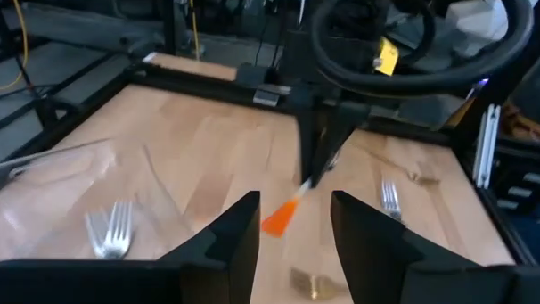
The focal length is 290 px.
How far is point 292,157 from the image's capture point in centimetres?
51.4

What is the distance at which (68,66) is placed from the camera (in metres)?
2.360

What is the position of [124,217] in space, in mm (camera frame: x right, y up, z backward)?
(-186, -84, -366)

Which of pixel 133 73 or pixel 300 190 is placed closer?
pixel 300 190

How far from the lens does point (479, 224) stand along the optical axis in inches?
17.87

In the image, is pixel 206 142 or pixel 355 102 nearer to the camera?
pixel 355 102

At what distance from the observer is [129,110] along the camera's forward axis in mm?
551

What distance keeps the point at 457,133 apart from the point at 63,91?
2436mm

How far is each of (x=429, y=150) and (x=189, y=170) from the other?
48.0cm

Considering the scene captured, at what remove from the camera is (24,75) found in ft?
6.338

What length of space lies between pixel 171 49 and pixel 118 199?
2108 millimetres

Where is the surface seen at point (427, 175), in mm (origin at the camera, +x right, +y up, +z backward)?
(289, -43, -529)

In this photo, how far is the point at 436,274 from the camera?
0.164ft

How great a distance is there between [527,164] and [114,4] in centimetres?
288.3

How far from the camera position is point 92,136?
47.9 cm

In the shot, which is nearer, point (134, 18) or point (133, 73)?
point (133, 73)

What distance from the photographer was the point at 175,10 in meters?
2.100

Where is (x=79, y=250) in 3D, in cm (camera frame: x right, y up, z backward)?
(-22.0, -11.4, -32.9)

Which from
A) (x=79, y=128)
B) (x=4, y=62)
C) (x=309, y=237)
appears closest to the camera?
(x=309, y=237)

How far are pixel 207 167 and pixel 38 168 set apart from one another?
240 mm

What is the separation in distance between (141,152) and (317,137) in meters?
0.326

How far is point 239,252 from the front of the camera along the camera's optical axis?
65 mm

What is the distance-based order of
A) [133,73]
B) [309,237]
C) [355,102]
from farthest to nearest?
[133,73], [309,237], [355,102]
